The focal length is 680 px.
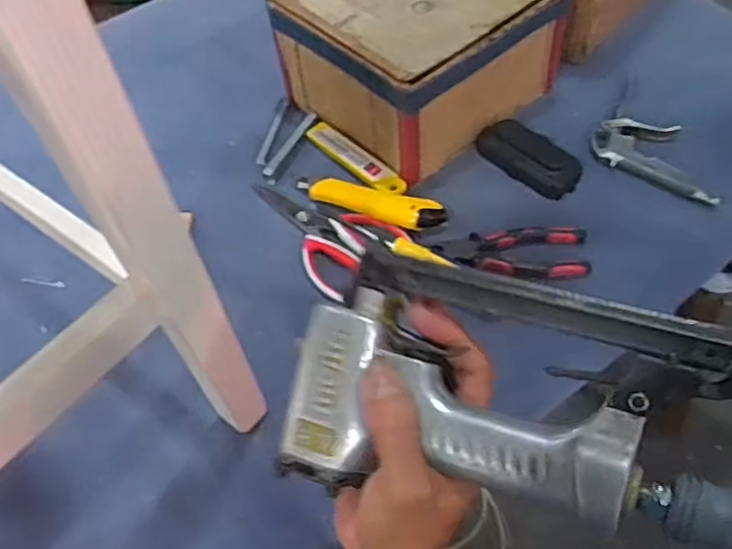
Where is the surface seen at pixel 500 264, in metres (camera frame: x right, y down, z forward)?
(0.122, -0.009, 0.627)

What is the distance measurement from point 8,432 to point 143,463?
0.586 ft

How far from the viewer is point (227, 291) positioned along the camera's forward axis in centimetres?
66.0

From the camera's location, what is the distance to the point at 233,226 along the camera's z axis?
2.302ft

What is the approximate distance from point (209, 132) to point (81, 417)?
0.369 metres

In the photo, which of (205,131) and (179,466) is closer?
(179,466)

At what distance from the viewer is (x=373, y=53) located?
0.647m

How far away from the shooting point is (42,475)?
0.545 m

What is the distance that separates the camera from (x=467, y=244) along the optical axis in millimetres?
661

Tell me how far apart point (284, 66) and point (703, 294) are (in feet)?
1.841

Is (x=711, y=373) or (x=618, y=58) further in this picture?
(x=618, y=58)

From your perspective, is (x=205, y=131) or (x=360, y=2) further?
(x=205, y=131)

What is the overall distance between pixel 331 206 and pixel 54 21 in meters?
0.420

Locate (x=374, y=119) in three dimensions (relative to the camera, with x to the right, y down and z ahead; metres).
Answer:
(0.008, -0.153, 0.690)

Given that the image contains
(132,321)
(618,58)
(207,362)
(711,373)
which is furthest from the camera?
(618,58)

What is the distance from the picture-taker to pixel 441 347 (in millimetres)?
350

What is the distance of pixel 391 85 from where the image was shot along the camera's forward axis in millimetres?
619

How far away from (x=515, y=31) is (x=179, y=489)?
51.4cm

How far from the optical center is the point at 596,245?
2.678 ft

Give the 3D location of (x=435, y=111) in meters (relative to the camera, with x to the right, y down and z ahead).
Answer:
(0.063, -0.150, 0.643)

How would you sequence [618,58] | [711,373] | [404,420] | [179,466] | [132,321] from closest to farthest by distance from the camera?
[711,373], [404,420], [132,321], [179,466], [618,58]

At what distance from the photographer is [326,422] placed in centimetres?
33.9

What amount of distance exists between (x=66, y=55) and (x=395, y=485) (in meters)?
0.238
